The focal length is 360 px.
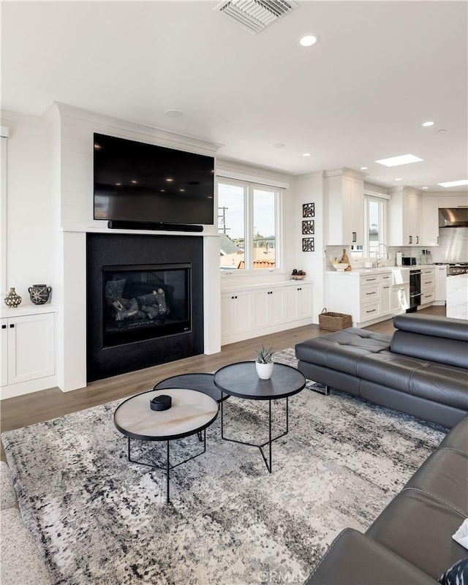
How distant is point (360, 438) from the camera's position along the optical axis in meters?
2.49

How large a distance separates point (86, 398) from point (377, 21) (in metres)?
3.63

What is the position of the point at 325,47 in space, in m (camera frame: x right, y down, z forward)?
(0.63, -1.69, 2.47)

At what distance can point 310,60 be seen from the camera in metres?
2.62

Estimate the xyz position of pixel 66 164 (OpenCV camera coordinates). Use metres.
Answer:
(-1.60, -1.22, 3.41)

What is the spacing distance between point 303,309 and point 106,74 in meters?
4.71

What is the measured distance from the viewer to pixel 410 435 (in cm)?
252

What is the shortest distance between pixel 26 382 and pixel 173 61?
3.07m

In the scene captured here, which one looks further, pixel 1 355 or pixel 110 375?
pixel 110 375

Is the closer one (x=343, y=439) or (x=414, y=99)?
(x=343, y=439)

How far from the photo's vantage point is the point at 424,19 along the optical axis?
2.19m

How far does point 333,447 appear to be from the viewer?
237 centimetres

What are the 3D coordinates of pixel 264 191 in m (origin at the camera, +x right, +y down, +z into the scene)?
(0.53, -1.74, 6.20)

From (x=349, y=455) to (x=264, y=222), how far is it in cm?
459

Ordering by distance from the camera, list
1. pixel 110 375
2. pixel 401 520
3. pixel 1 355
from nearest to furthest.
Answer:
pixel 401 520, pixel 1 355, pixel 110 375

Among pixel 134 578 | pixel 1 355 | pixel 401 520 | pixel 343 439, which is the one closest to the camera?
pixel 401 520

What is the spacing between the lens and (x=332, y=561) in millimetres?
956

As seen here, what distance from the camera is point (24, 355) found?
3.37 m

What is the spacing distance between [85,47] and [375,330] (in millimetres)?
5339

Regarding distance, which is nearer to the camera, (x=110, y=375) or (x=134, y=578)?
(x=134, y=578)

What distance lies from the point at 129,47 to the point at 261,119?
1661 mm

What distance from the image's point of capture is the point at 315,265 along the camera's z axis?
646 cm

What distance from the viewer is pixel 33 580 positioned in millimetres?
977
